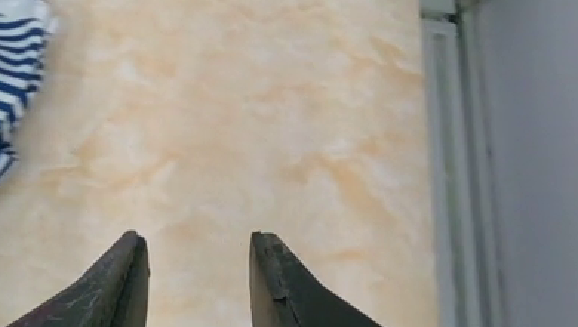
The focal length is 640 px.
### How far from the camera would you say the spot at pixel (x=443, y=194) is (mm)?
About 443 mm.

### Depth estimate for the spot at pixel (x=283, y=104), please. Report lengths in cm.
About 41.2 cm.

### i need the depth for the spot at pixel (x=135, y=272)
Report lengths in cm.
About 12.2 cm.

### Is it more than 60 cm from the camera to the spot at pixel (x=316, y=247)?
No.

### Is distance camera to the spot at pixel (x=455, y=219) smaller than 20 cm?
No.

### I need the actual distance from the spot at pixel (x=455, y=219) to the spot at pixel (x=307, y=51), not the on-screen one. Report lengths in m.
About 0.149 m.

